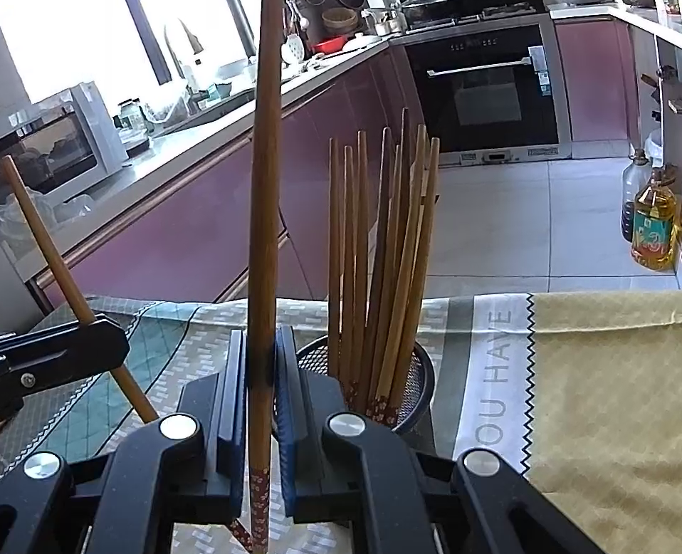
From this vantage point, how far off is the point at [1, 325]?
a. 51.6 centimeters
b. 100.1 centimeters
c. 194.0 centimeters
a
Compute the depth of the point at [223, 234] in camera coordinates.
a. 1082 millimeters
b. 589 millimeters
a
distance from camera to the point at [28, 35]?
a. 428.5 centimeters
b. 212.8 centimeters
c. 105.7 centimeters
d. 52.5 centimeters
c
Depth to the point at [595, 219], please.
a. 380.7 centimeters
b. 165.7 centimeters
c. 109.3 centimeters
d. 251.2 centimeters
b
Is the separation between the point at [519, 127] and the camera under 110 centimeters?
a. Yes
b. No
b
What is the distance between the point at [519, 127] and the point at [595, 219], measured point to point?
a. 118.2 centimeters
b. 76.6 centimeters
b
